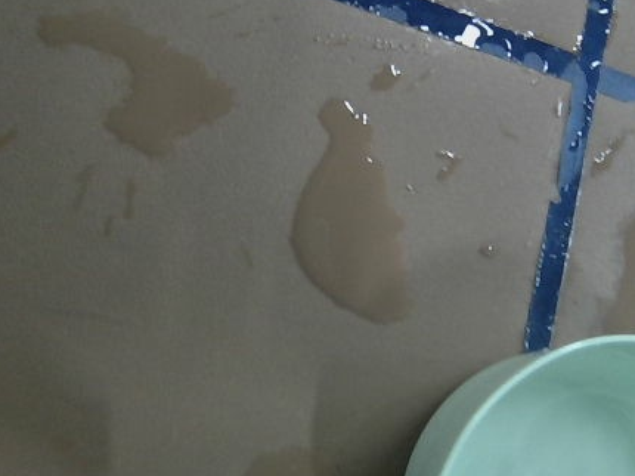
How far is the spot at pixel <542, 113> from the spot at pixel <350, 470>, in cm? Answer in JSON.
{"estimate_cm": 13.3}

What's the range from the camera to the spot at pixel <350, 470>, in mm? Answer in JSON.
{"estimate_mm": 208}

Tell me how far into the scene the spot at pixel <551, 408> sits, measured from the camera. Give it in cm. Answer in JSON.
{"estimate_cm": 21.3}

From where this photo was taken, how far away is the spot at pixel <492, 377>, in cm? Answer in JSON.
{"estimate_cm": 19.0}

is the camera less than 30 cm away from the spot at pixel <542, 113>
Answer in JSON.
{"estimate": true}

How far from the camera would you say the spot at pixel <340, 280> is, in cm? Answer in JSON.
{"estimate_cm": 20.9}

